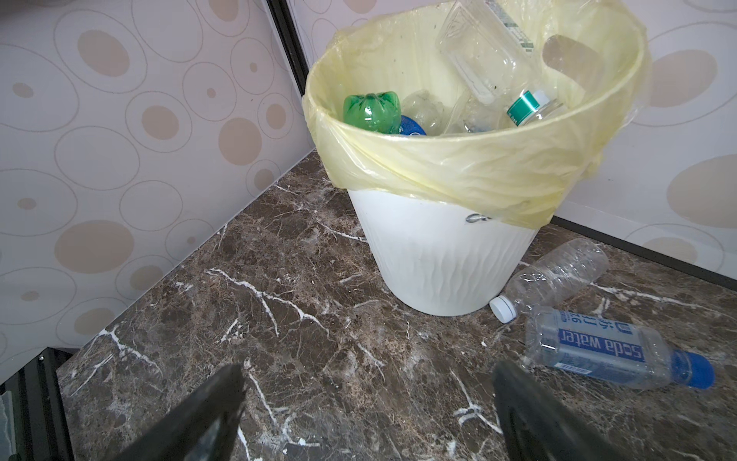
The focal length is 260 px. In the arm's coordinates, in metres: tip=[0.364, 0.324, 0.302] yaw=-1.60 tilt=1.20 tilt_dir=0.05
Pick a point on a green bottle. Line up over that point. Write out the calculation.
Green bottle: pixel (372, 112)
Spot straight below the gripper: (411, 441)
Offset right in the image ≈ 0.004 m
Offset up in the image ≈ 0.229 m
Image right, in the arm's axes = (cos(yaw), sin(yaw)) = (cos(-1.60), sin(-1.60)) = (-0.029, -1.000)
Image up, in the arm's axes = (-sin(yaw), cos(yaw)) = (1.000, -0.029)
Move = offset right × image right + offset up × image up = 0.004 × (-0.029, -1.000) + 0.229 × (1.000, -0.029) = (0.229, -0.011) m
Target = tip + move = (0.364, 0.324) + (0.229, -0.011) = (0.593, 0.313) m
Length of the move = √(0.229² + (-0.011)²) = 0.229 m
Already lined up (within 0.02 m)? 0.229 ≥ 0.02, so no
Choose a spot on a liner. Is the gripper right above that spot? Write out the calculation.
Liner: pixel (457, 167)
Spot straight below the gripper: (411, 441)
Offset right in the image ≈ 0.058 m
Offset up in the image ≈ 0.106 m
Image right, in the arm's axes = (cos(yaw), sin(yaw)) = (cos(-1.60), sin(-1.60)) = (-0.029, -1.000)
Image up, in the arm's axes = (-sin(yaw), cos(yaw)) = (1.000, -0.029)
Move = offset right × image right + offset up × image up = 0.058 × (-0.029, -1.000) + 0.106 × (1.000, -0.029) = (0.104, -0.061) m
Target = tip + move = (0.364, 0.324) + (0.104, -0.061) = (0.468, 0.263) m
Length of the move = √(0.104² + (-0.061)²) = 0.121 m
Lined up (within 0.02 m)? 0.121 ≥ 0.02, so no
